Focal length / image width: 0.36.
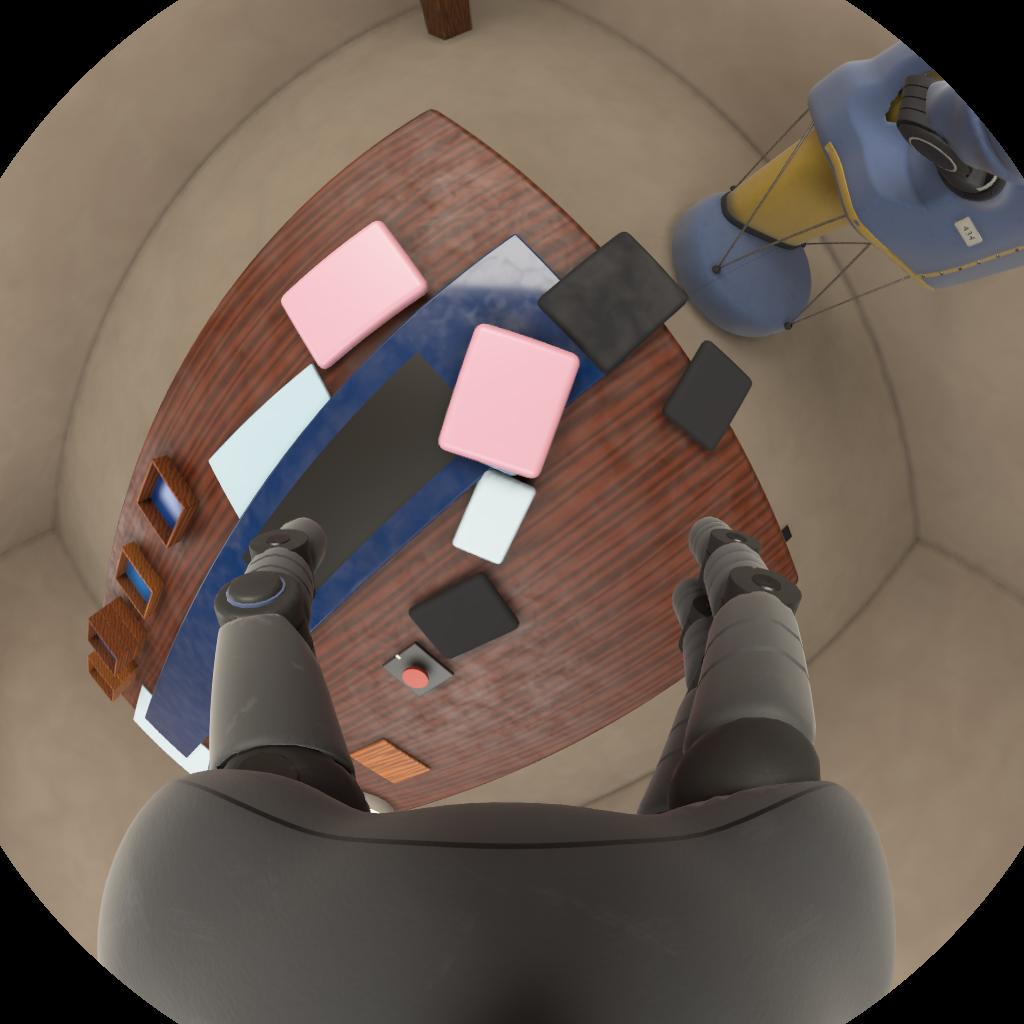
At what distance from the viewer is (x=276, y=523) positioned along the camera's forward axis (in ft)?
1.591

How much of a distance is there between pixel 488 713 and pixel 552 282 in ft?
2.299

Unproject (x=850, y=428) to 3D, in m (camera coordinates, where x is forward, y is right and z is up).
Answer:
(1.169, 1.574, 0.388)

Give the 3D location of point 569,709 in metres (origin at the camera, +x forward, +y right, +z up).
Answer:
(0.613, 0.107, -0.368)

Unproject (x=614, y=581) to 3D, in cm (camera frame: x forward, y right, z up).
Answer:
(53.2, 15.4, -10.4)

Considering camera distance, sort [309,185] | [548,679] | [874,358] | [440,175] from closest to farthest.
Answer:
[440,175], [548,679], [309,185], [874,358]

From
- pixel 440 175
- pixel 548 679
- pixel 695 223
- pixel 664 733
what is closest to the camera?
pixel 440 175

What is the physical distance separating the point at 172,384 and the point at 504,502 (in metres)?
0.623

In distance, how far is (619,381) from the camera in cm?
44.6

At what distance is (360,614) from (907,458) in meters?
2.608

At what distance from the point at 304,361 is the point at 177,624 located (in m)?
0.683

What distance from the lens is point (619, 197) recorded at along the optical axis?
0.929m

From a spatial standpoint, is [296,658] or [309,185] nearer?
[296,658]

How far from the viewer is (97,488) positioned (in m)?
1.199

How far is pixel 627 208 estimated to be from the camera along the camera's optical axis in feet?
3.093

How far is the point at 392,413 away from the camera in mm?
442

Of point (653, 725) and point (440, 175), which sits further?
point (653, 725)

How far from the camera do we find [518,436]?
0.420 m

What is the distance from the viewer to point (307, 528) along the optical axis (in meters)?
0.138

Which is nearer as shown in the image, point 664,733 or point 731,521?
point 731,521

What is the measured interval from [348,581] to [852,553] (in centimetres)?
223.4

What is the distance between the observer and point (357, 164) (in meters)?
0.335

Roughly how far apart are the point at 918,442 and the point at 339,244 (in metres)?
2.484
